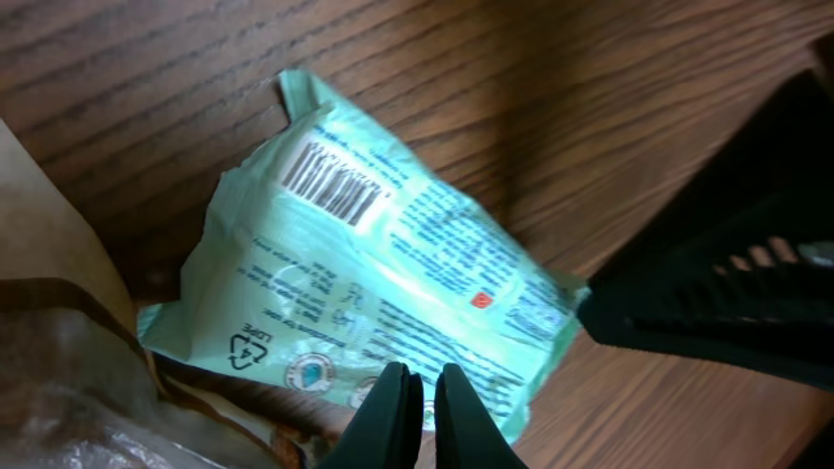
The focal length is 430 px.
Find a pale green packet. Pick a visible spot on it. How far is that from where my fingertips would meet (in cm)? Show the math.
Where the fingertips would meet: pixel (413, 385), depth ≈ 9.5 cm
Pale green packet: pixel (355, 271), depth ≈ 11.5 cm
Forward = object depth - fingertip depth = 11.5 - 9.5 = 2.0 cm
Right of the fingertips ≈ -1.6 cm
Down from the fingertips ≈ -2.4 cm
Straight-line distance = sqrt(forward^2 + right^2 + down^2) = sqrt(2.0^2 + (-1.6)^2 + (-2.4)^2) = 3.5 cm
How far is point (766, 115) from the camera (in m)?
0.102
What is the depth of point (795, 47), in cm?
23.3
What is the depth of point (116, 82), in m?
0.103
